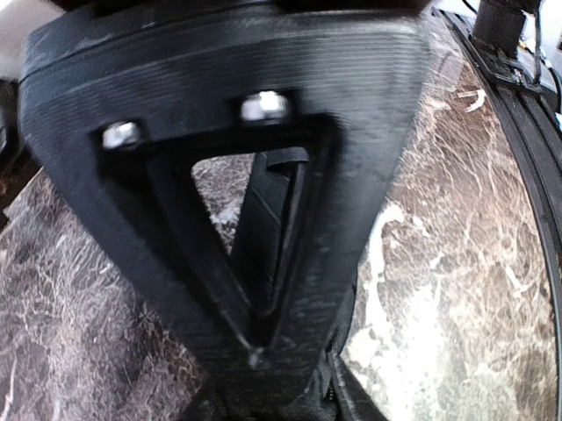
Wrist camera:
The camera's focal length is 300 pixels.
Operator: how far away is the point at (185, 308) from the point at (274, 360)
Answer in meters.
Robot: Roughly 0.024m in a straight line.
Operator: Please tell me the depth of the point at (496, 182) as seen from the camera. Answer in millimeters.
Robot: Around 146mm.
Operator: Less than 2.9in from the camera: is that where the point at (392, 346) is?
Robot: Nope.
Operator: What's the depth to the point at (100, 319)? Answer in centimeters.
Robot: About 11.1cm.
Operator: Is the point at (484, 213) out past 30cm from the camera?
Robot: Nope.
